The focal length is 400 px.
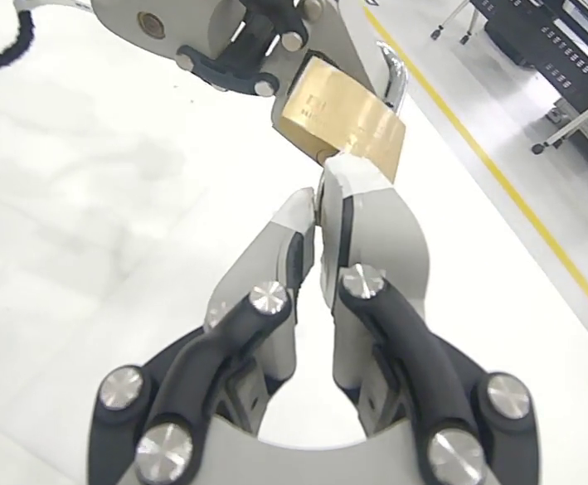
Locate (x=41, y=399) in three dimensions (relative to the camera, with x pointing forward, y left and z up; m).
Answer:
(0.239, 0.149, -0.093)

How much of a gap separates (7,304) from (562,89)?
2886 millimetres

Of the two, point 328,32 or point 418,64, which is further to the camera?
point 418,64

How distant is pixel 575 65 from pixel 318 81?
278.2 cm

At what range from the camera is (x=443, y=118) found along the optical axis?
6.678 ft

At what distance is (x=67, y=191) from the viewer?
0.298 m

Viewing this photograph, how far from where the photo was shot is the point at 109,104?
34.6 centimetres

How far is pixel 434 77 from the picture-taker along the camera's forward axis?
2237 mm

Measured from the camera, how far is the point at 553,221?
2022mm

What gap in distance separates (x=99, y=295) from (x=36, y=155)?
128 millimetres

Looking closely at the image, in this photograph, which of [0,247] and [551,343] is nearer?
[0,247]

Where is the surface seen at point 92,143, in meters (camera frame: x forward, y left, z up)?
(0.324, 0.170, 0.084)

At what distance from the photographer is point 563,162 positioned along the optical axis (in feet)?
8.123

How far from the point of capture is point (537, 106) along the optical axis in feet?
9.223

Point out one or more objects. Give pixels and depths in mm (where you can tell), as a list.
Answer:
- key (318,199)
- padlock (342,120): 163 mm

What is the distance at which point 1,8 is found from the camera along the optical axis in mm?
342

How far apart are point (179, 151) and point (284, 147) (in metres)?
0.113

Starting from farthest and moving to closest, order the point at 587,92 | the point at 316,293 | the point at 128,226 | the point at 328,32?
the point at 587,92, the point at 316,293, the point at 128,226, the point at 328,32
